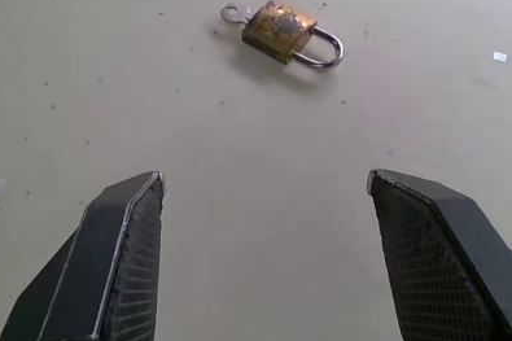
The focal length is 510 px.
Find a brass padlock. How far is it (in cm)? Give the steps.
Pixel: (279, 29)
Opposite edges: (226, 4), (340, 61)
Size in pixels = sqrt((340 - 226)^2 + (61 - 4)^2) = 127 px
Physical size: about 5.9 cm
Depth = focal length * physical size / size in pixels = 510 * 5.9 / 127 = 23.7 cm
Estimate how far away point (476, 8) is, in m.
0.243
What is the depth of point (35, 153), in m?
0.197
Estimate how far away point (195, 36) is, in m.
0.230
